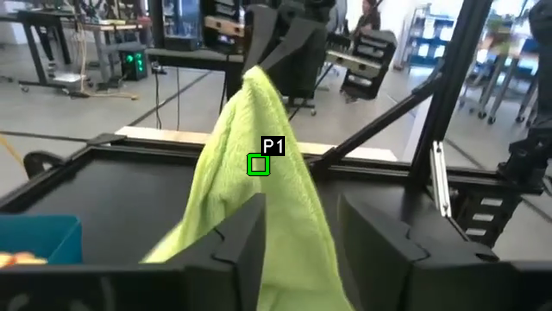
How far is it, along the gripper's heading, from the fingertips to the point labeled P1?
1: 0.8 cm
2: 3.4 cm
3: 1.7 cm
2
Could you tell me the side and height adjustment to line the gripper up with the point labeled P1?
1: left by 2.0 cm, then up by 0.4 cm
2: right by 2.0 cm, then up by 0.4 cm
1
